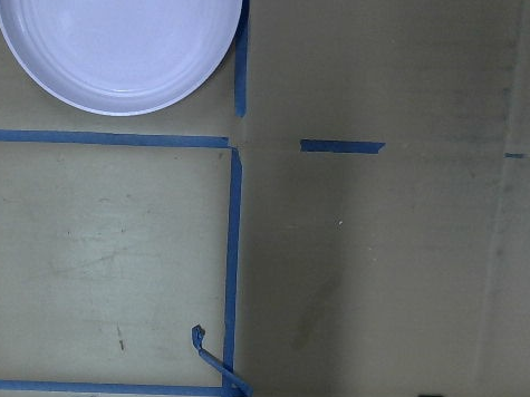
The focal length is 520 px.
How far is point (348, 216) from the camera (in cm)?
47.2
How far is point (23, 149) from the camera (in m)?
0.463
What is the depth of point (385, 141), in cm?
45.9
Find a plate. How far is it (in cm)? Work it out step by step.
Position in the image: (119, 29)
Endpoints: (2, 31), (234, 31)
Apparent size = 234 - 2 = 232 px
True size: about 19.0 cm
Distance from the camera = focal length * true size / apparent size = 520 * 19.0 / 232 = 42.6 cm
